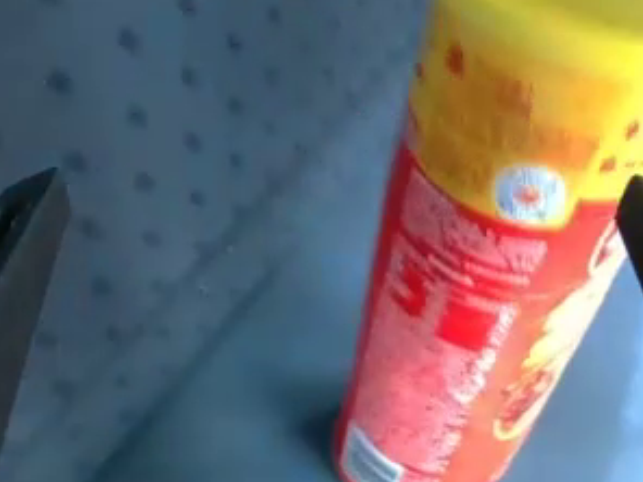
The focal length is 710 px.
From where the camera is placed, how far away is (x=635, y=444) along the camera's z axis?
290mm

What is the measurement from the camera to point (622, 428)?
11.58 inches

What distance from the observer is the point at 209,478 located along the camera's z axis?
0.254 meters

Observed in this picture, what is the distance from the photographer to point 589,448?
0.285 m

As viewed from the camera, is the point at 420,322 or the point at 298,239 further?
the point at 298,239

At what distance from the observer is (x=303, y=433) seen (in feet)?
0.890

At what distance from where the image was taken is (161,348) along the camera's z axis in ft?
0.902

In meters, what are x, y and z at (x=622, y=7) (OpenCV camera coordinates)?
(0.049, -0.038, 0.118)

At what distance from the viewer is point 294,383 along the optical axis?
0.286 meters

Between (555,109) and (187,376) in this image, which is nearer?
(555,109)

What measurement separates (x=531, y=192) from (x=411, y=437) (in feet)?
0.327

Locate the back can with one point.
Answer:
(526,250)

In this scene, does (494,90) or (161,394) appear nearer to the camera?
(494,90)

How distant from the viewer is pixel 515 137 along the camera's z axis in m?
0.128

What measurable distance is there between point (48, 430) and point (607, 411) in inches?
8.68

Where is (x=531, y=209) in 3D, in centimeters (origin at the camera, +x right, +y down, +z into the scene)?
(4.0, -0.6, 13.7)
